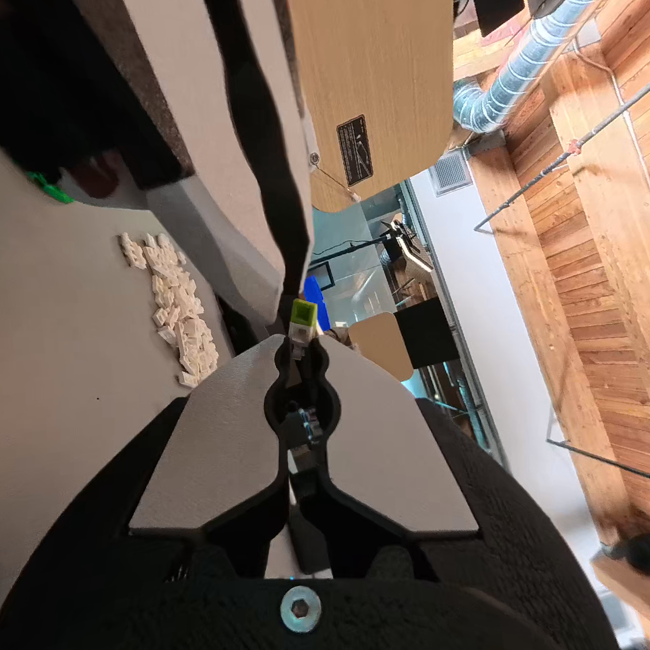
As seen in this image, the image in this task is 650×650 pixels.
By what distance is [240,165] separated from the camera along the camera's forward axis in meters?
0.093

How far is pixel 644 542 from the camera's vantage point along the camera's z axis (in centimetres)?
340.1

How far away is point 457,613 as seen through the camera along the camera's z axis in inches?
1.83

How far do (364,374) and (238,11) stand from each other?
0.315ft

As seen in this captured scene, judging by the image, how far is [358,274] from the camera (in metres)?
4.050

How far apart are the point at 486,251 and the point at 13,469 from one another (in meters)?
4.424

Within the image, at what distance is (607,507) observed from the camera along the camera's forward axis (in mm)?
3738

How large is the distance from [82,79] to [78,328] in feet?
0.382

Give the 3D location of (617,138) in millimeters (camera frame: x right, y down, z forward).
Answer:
(2033, -1270, 2792)

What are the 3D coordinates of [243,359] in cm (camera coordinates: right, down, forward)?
(-2.6, 1.2, 10.9)

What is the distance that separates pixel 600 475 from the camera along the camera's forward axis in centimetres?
377.1

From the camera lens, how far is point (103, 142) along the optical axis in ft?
0.258

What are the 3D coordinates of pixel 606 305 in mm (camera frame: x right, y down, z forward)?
(2508, -134, 3405)

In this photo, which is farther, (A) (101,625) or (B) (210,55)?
(B) (210,55)

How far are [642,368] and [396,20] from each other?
332.9cm

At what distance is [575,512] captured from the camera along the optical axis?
12.516 feet

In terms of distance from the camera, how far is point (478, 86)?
3301 millimetres

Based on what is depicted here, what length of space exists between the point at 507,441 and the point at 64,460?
14.650 feet

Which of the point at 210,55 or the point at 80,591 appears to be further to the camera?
the point at 210,55

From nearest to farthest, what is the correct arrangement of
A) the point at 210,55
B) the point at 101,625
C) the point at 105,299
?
the point at 101,625 < the point at 210,55 < the point at 105,299

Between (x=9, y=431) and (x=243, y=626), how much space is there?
3.92 inches

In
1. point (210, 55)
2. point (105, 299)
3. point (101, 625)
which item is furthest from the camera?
point (105, 299)
